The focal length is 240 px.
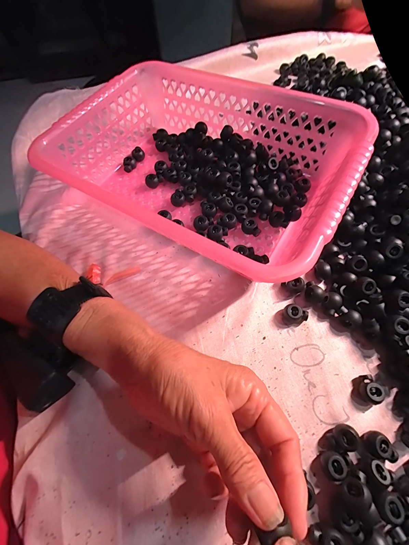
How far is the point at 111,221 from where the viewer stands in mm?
296

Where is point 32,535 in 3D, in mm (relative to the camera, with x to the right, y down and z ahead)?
(-124, 189, 170)

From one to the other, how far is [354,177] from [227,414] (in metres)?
0.208

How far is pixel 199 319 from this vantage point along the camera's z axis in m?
0.239

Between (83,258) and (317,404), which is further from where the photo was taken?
(83,258)

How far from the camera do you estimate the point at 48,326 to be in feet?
0.591

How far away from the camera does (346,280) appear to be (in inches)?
9.43

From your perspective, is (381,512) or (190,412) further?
(381,512)

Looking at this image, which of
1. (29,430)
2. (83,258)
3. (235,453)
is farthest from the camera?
(83,258)

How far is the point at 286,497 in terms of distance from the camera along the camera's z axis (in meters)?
0.134

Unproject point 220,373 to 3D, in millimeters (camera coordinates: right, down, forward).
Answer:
(11, 70, 163)

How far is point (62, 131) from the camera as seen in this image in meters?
0.264

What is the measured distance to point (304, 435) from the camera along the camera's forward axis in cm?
19.3

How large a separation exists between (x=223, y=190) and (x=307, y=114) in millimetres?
118

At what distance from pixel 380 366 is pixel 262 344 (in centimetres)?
10.4

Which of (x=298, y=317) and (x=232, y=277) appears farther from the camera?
(x=232, y=277)

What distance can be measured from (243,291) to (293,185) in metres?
0.141

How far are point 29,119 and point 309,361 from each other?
1.658 feet

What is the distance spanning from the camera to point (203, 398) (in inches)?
5.56

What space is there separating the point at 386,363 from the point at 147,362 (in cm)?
20.9

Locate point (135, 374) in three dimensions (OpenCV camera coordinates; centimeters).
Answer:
(-4.6, 6.8, 15.8)

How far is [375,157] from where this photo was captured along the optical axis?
281 mm

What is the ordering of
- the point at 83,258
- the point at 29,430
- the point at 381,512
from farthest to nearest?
the point at 83,258, the point at 29,430, the point at 381,512
